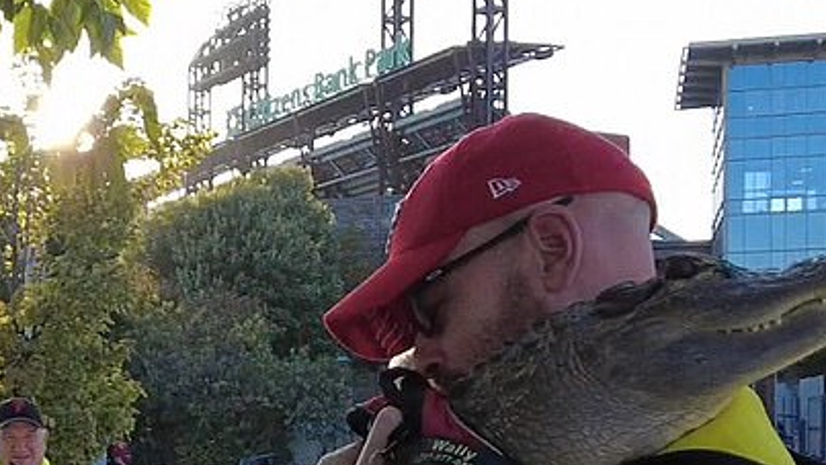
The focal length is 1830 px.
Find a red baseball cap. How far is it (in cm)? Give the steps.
Location: (468, 203)
Edges: (328, 326), (587, 130)
Apparent size = sqrt((587 - 328)^2 + (326 - 130)^2) = 325 px
True size: about 23.5 cm
Depth = focal length * true size / apparent size = 1830 * 23.5 / 325 = 132.3 cm
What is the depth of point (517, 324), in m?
1.326
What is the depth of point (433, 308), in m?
1.363
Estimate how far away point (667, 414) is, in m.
1.247
